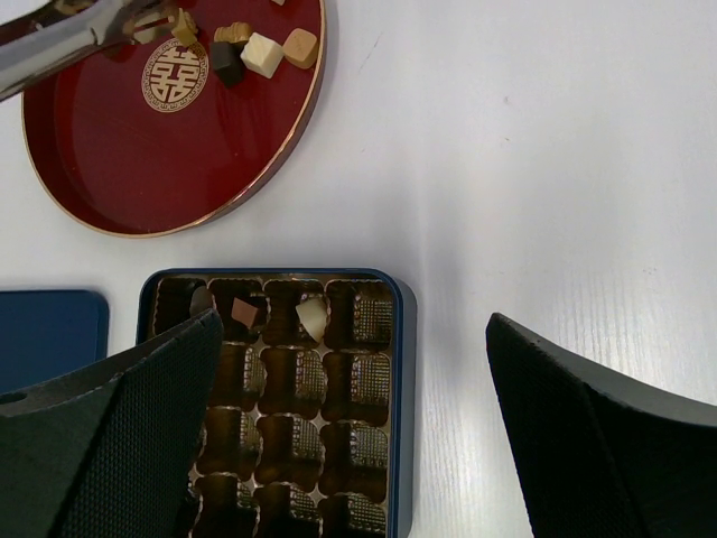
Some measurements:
In three-dimensional space, how far apart are the surface at [361, 492] and the surface at [394, 229]?
A: 17.2 cm
B: 61.7 cm
C: 32.6 cm
Answer:
A
Which is the more distant of the surface at [669, 323] and the surface at [578, 379]?
A: the surface at [669, 323]
B: the surface at [578, 379]
Answer:
A
Is the surface at [364, 155] nearer than 77 cm to the camera or not?
A: Yes
B: No
Answer:
A
Depth reading at the surface at [394, 229]?
A: 19.6 cm
B: 7.6 cm
C: 31.5 cm
D: 12.2 cm
Answer:
C
How far from the camera would you say the surface at [361, 492] is?
A: 53.4 cm
B: 6.2 cm
C: 12.7 cm
D: 26.0 cm
Answer:
D
